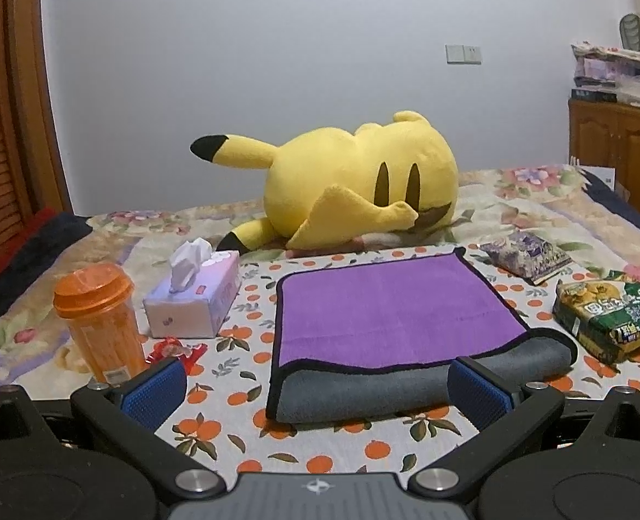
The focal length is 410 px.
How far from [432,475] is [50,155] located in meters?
2.054

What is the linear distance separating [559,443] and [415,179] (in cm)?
67.4

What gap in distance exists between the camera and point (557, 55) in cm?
157.1

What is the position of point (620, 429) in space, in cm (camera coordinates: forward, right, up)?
(7.4, 7.4, -4.2)

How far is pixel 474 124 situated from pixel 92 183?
72.51 inches

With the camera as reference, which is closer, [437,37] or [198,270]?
[198,270]

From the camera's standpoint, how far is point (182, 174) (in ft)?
5.787

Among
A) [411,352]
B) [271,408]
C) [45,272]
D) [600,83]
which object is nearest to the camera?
[271,408]

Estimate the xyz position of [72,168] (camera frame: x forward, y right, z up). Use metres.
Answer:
(1.710, -1.219, 0.456)

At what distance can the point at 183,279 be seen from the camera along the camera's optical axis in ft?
1.541

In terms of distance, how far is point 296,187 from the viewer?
2.338 feet

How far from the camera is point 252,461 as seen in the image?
295mm

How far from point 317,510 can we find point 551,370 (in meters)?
0.367

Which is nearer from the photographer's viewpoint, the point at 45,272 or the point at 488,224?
the point at 45,272

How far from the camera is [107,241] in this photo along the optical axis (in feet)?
2.711

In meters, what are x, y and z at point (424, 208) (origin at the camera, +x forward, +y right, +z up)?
(0.734, 0.194, 0.096)

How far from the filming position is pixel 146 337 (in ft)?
1.585

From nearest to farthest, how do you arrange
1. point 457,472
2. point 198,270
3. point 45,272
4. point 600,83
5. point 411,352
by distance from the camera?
point 457,472 → point 411,352 → point 198,270 → point 45,272 → point 600,83

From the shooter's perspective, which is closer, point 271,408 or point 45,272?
point 271,408

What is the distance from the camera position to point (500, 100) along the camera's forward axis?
65.82 inches

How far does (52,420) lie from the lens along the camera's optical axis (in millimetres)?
81

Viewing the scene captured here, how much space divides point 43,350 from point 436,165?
720 millimetres

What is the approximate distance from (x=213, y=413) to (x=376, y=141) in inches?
23.01
